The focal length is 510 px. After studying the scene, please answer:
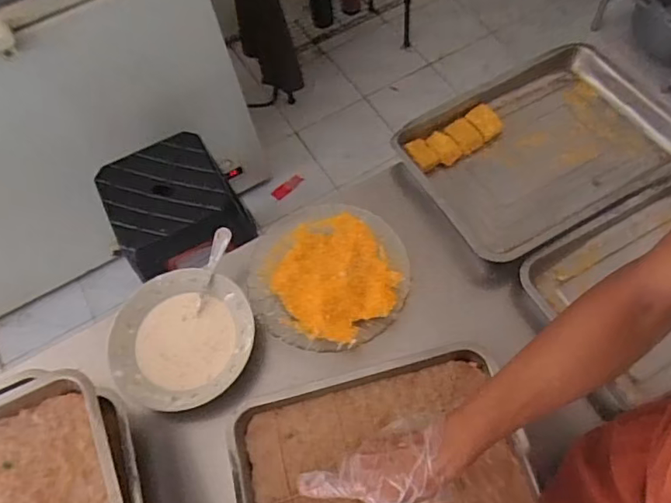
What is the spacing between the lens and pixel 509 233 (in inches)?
29.62

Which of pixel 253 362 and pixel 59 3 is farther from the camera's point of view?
pixel 59 3

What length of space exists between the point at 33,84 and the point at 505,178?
1040 millimetres

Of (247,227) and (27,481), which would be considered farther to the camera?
(247,227)

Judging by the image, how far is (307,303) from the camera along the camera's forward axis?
700mm

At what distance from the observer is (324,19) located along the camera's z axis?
6.290ft

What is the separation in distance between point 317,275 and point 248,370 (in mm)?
159

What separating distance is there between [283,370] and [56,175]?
1.048 m

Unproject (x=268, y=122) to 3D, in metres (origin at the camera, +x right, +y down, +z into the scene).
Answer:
(-0.244, -0.470, 1.913)

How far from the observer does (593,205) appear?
71.5 centimetres

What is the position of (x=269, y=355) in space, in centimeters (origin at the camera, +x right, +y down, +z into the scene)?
(-8.8, 14.1, 68.4)

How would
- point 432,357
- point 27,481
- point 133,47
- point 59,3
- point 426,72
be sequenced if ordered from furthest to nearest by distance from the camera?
point 426,72 → point 133,47 → point 59,3 → point 432,357 → point 27,481

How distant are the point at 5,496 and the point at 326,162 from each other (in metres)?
1.521

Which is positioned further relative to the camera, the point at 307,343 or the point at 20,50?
the point at 20,50

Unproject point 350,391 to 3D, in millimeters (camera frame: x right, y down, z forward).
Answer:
(20, 181, 648)

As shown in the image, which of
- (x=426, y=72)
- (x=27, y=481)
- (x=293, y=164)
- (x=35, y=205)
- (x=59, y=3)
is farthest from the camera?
(x=426, y=72)

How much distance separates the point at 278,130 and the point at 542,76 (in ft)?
3.858

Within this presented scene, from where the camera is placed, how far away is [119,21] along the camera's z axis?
115.7 cm

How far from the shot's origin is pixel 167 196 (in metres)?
1.214

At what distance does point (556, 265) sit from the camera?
2.386 ft

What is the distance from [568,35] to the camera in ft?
7.479

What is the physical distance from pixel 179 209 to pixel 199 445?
644 millimetres

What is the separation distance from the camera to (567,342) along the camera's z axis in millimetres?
474
